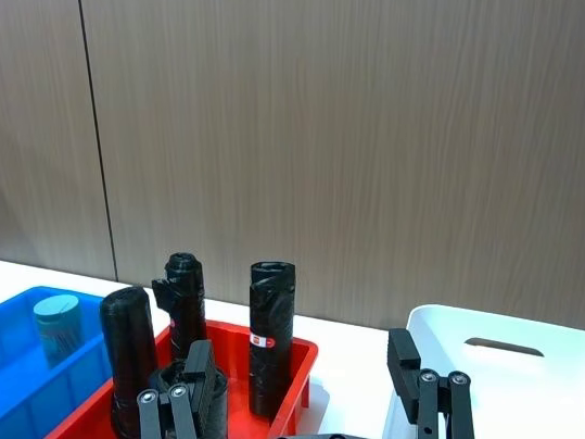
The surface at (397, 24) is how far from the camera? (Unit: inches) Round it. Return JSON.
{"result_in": 19}
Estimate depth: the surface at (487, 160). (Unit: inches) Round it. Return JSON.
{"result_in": 20}
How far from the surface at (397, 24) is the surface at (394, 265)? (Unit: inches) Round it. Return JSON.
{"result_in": 12}
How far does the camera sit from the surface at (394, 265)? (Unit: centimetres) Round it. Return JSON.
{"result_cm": 59}
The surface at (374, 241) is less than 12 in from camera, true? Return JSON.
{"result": false}
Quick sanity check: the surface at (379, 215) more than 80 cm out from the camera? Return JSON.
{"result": false}
